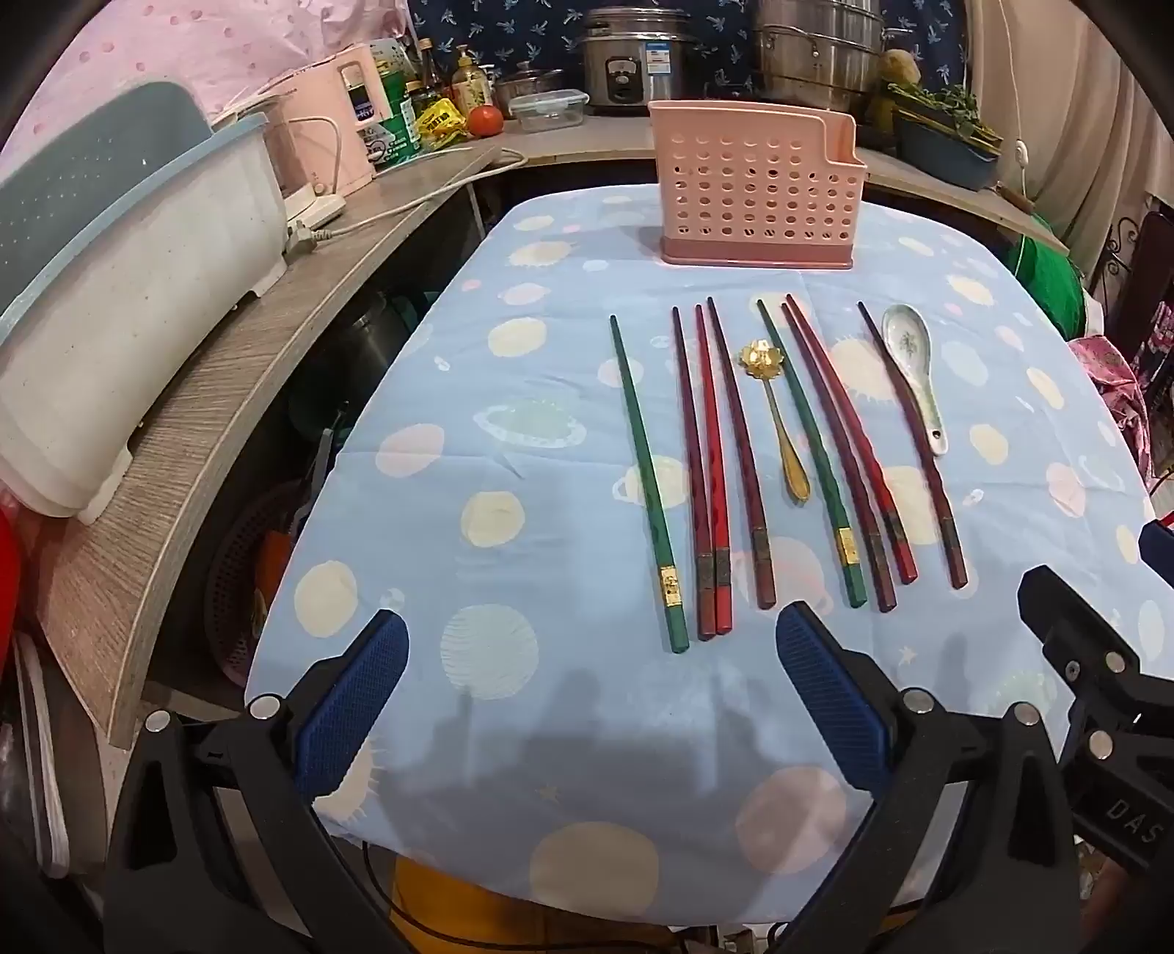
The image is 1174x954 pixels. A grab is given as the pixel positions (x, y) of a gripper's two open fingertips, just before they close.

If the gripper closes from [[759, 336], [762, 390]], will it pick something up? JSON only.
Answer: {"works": true}

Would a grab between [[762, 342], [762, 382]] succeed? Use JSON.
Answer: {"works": true}

